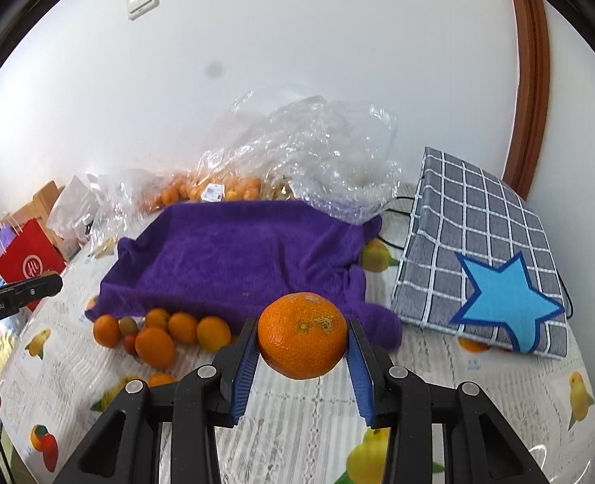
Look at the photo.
How far back from the lens is the orange located at (301,336) in inches? Answer in JSON. Answer: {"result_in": 4}
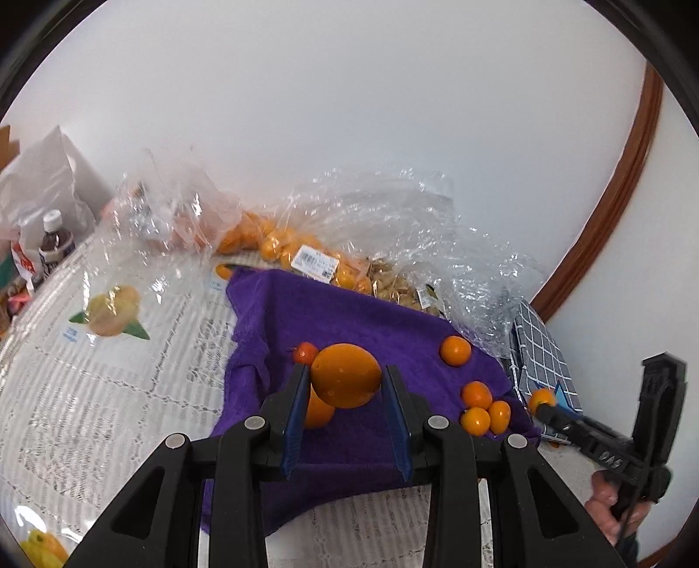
How far back from the lens is the purple towel located at (349,314) in inches? Answer in JSON. Answer: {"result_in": 13}
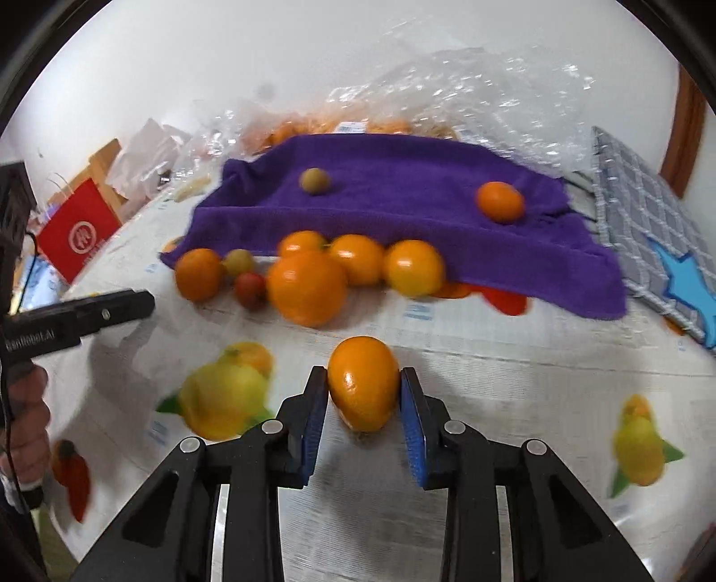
How far back from the lens is the point at (389,280) in inches? Answer in JSON. Answer: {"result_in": 6}
